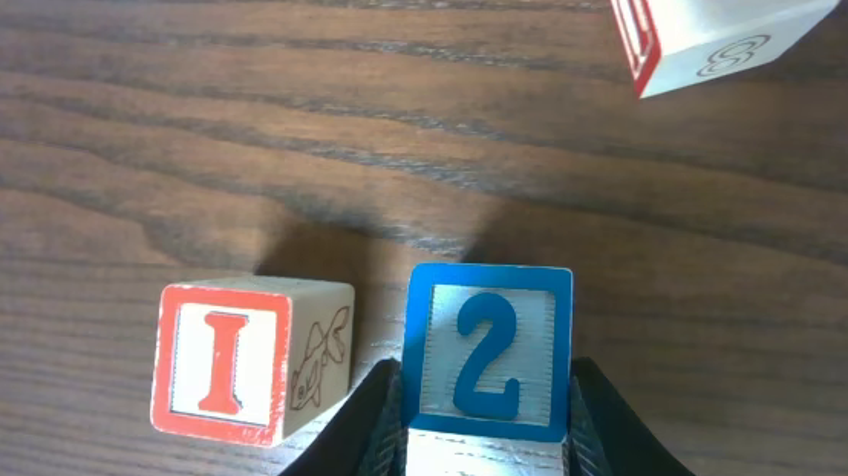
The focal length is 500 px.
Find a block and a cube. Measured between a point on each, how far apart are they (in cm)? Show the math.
Block: at (254, 329), depth: about 9.7 cm
Cube: at (717, 5), depth: about 8.6 cm
Offset across the image: about 10.4 cm
Depth offset = 9.7 - 8.6 = 1.1 cm
Straight-line distance = sqrt(offset across the image^2 + depth offset^2) = sqrt(10.4^2 + 1.1^2) = 10.5 cm
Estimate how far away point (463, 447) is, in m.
0.119
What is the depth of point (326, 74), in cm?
13.2
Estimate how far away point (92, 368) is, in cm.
13.9
